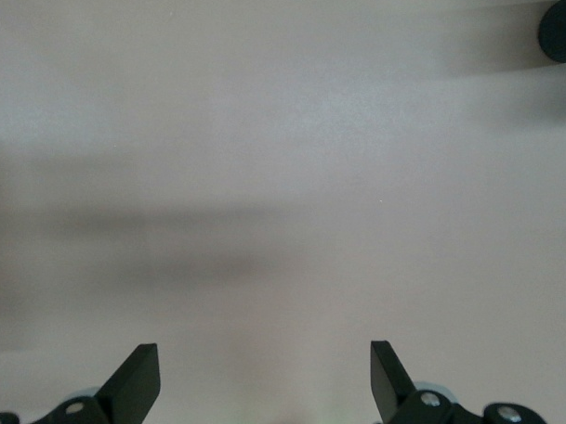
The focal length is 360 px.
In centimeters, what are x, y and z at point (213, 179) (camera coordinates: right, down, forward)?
(-11.8, -5.5, 61.2)

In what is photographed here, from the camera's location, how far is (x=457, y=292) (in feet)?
2.082

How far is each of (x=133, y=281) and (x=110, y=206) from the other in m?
0.139

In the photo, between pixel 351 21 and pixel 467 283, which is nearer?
pixel 351 21

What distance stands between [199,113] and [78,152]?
0.217 meters

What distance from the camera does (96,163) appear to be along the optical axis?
612mm

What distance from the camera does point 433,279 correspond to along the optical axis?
63.1 centimetres

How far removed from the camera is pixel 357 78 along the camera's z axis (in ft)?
1.905

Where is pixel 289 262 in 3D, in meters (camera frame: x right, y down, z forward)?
(0.012, 0.088, 0.632)

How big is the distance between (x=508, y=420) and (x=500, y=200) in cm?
60.8

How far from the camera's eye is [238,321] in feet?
2.141

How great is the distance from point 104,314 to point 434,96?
69.0 cm

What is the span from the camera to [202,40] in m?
0.577

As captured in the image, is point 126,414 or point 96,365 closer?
point 126,414

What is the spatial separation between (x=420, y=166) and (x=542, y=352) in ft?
1.390

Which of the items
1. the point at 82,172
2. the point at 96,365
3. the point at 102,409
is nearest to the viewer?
the point at 102,409

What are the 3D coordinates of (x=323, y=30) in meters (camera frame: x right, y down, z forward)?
(0.065, -0.288, 0.570)

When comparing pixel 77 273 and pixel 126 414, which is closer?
pixel 126 414

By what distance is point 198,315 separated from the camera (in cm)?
65.2

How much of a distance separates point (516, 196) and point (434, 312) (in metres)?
0.246

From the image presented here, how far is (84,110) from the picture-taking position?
599 millimetres

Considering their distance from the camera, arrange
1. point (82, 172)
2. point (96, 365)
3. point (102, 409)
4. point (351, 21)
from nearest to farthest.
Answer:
1. point (102, 409)
2. point (351, 21)
3. point (82, 172)
4. point (96, 365)

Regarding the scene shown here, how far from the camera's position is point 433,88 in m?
0.580
